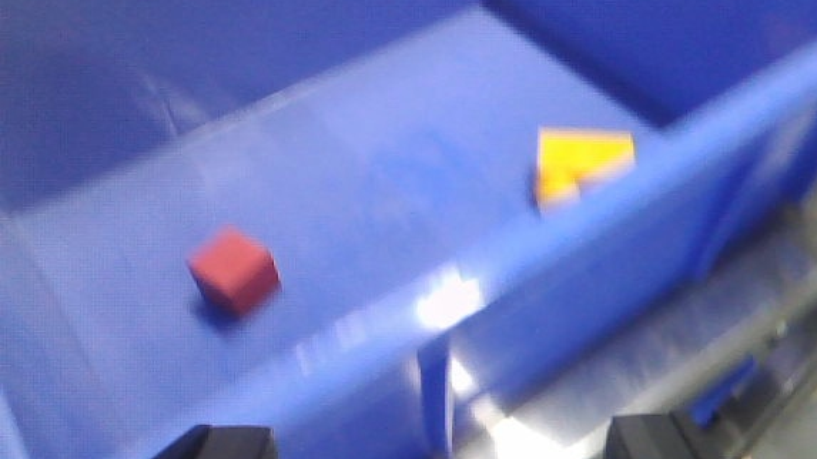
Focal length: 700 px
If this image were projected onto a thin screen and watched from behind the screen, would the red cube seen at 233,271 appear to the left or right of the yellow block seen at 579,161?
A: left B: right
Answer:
B: right
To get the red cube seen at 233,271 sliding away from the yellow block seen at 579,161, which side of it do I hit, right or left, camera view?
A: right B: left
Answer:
A: right
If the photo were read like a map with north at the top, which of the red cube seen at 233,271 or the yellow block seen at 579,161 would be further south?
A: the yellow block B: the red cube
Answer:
B: the red cube
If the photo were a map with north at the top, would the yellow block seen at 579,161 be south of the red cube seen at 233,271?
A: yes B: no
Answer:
B: no
